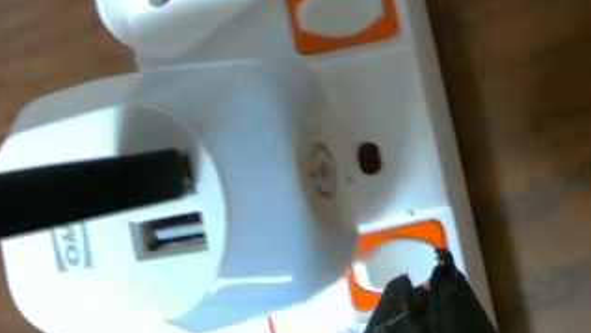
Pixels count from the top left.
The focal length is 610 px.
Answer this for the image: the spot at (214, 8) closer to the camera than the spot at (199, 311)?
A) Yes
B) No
B

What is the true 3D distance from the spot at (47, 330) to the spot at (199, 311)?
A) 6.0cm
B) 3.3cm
B

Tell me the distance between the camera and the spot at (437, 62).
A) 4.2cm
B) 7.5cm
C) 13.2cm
C

